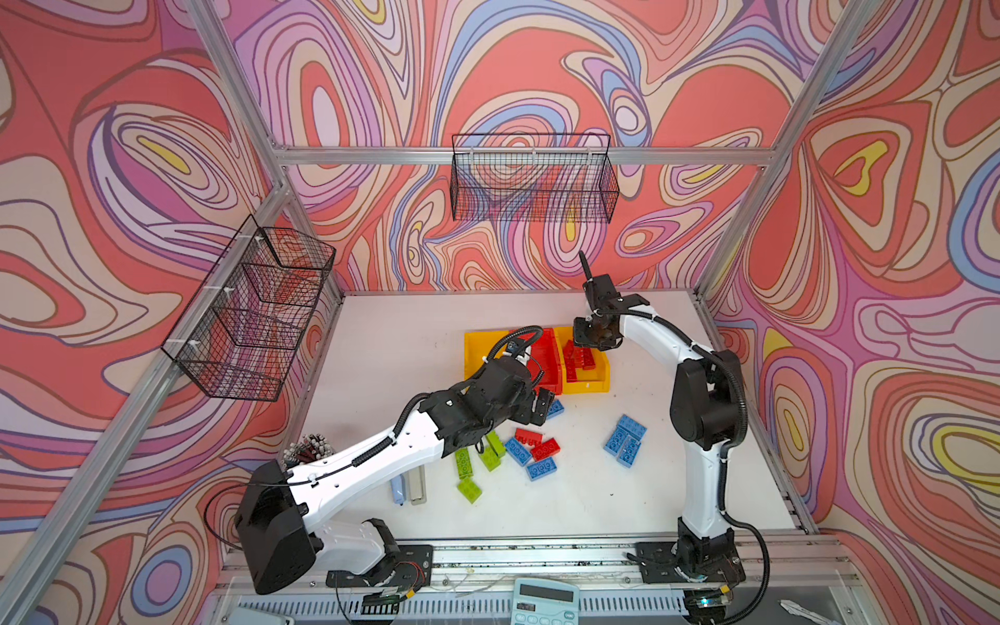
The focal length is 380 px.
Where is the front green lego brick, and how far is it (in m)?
(472, 492), 0.832 m
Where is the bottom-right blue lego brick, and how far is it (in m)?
(628, 453), 0.883 m
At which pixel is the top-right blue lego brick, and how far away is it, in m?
(628, 426), 0.926 m
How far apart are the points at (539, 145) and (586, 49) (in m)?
0.21
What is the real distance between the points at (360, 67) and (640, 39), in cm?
58.9
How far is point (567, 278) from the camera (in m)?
1.26
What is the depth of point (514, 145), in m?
0.94
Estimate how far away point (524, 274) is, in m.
1.25
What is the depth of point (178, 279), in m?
0.67
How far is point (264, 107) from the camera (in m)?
0.85
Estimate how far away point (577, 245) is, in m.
1.17
